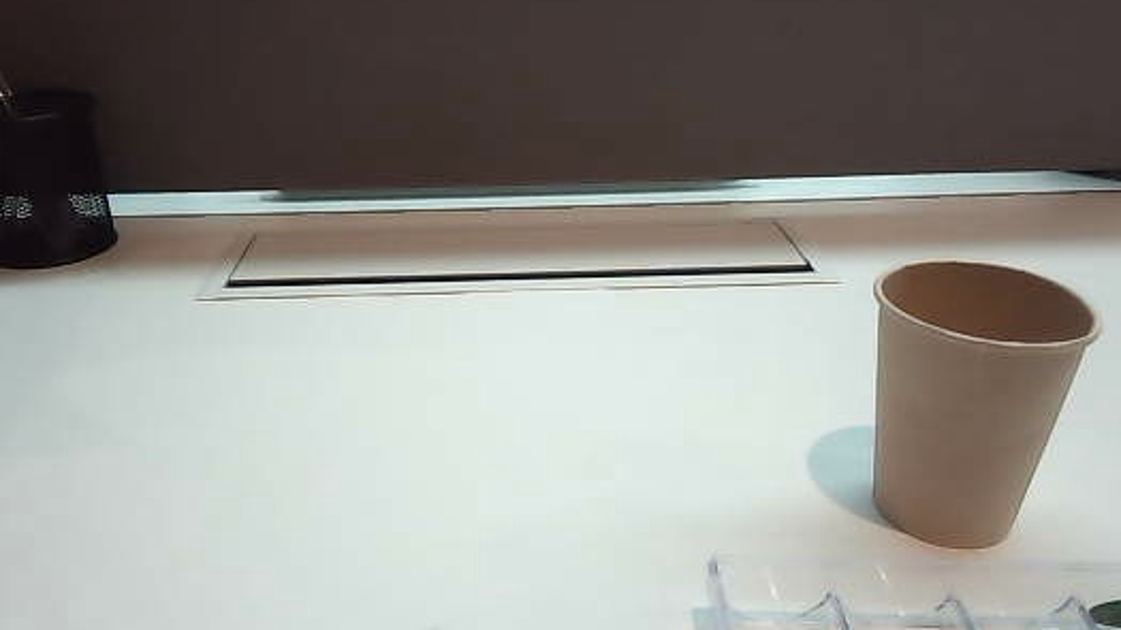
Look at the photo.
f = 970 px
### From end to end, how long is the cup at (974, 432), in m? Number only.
0.109

